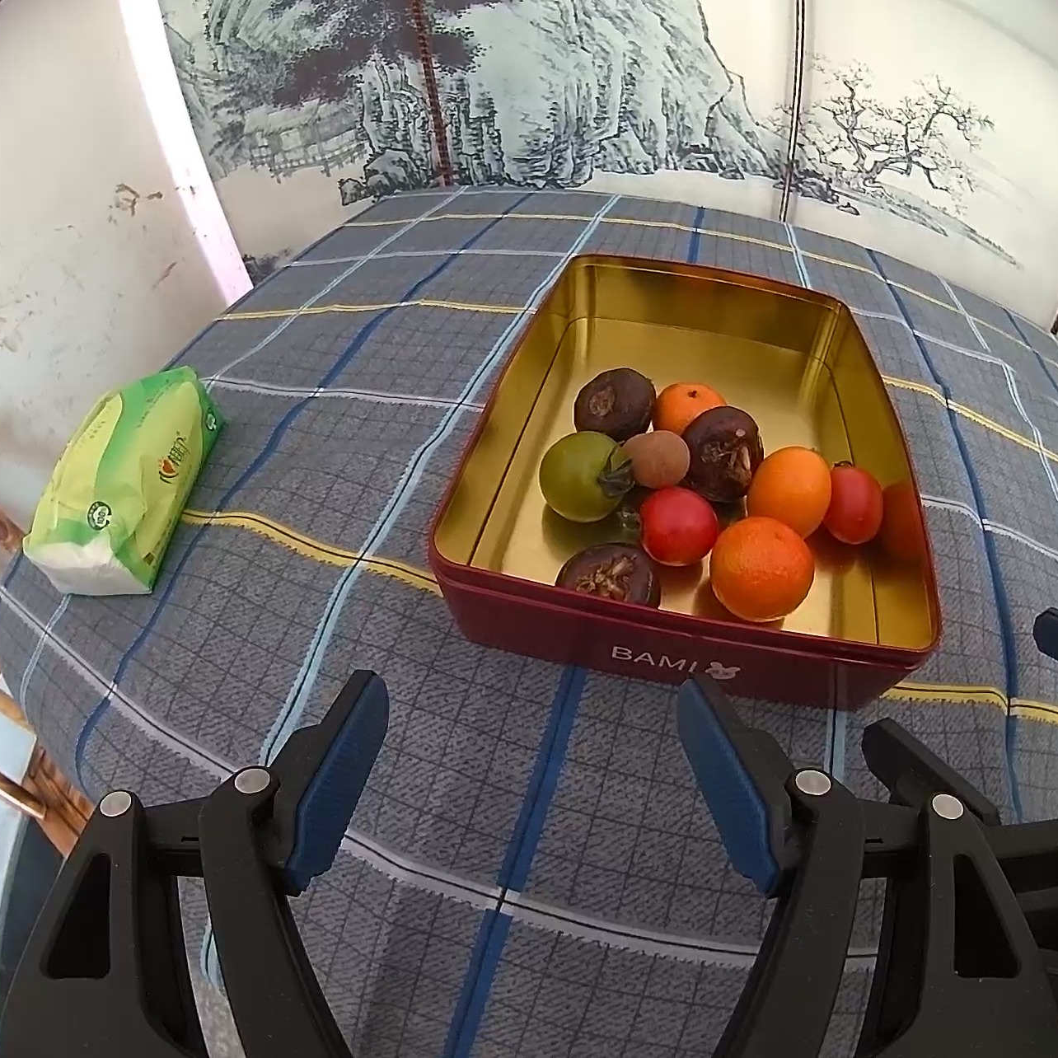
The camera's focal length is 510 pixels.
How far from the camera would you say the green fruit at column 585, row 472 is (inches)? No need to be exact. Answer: 8 inches from the camera.
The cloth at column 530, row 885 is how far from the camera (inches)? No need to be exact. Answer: 5 inches from the camera.
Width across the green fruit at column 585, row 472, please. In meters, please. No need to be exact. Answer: Approximately 0.04 meters.
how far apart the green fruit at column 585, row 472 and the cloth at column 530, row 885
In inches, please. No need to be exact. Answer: ~6 inches
